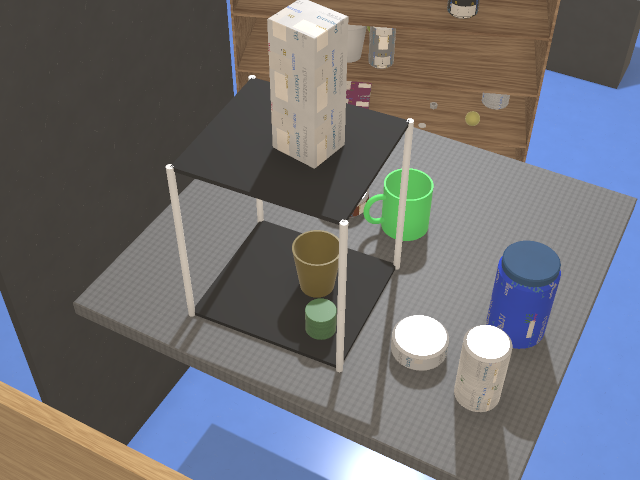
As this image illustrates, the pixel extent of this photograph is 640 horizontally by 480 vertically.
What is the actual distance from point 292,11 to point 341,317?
41.6 centimetres

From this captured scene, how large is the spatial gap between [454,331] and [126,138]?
0.70m

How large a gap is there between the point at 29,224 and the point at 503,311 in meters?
0.78

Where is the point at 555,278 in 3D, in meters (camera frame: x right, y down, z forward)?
(0.333, 0.054, 1.239)

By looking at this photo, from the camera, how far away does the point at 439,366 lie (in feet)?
4.29

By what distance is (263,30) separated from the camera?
2407 millimetres

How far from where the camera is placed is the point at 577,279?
1.43 metres

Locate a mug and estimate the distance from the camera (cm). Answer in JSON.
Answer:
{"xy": [414, 207], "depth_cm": 144.3}

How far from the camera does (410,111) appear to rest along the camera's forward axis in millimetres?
2417

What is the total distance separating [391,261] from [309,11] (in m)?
0.52

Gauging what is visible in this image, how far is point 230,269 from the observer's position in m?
1.44

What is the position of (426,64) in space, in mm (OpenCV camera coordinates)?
(278, -459, 2291)

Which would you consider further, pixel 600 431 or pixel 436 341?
pixel 600 431

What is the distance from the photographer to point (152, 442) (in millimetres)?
2048

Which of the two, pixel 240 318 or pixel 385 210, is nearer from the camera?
pixel 240 318

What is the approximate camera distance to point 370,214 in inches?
60.76

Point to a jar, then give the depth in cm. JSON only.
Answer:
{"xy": [524, 292], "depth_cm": 123.8}

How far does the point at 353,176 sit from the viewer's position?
3.786ft

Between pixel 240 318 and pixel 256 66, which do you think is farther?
pixel 256 66
